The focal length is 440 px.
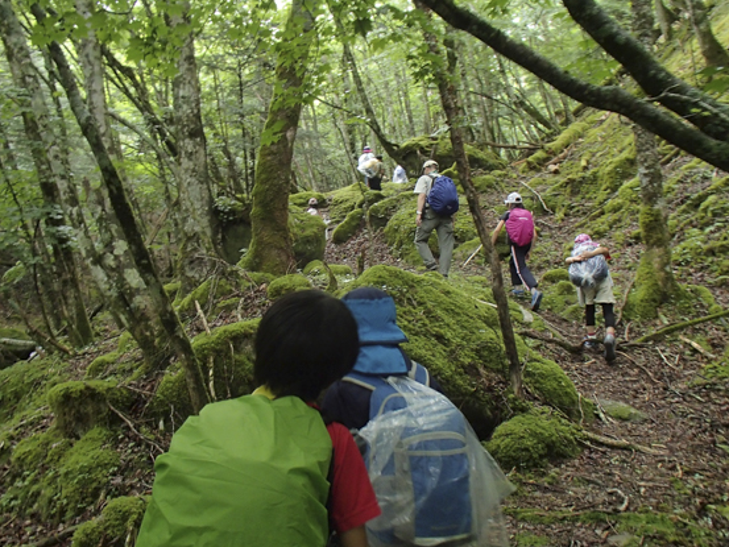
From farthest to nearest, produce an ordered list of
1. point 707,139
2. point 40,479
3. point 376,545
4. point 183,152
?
1. point 183,152
2. point 40,479
3. point 707,139
4. point 376,545

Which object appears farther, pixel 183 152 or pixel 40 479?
pixel 183 152

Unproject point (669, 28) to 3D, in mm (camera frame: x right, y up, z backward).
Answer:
(10258, 8259, -15362)

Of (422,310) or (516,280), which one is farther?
(516,280)

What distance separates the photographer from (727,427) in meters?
4.72

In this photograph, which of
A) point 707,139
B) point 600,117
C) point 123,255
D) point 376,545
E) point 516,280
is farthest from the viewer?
point 600,117

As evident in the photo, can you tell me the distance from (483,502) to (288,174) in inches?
249

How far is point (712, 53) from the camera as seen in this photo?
32.7 feet

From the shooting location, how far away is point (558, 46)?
4151 mm

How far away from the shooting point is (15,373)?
752 centimetres

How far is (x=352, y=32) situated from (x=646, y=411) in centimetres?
527

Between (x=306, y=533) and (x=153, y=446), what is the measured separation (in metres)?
3.29

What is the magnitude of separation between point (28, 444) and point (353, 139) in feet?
73.5

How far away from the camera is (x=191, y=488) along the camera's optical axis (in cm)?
129

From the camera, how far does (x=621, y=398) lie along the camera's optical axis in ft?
18.6

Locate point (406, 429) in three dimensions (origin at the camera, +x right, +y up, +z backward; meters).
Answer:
(0.17, -0.64, -1.83)

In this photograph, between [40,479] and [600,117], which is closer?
[40,479]

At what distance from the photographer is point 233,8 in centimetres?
371

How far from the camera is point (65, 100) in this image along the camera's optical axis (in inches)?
457

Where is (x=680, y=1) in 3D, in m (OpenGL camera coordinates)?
(7.83, 6.73, -11.31)

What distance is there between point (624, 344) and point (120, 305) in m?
7.16

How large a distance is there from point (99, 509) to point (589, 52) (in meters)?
5.09

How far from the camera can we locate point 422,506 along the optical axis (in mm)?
1753
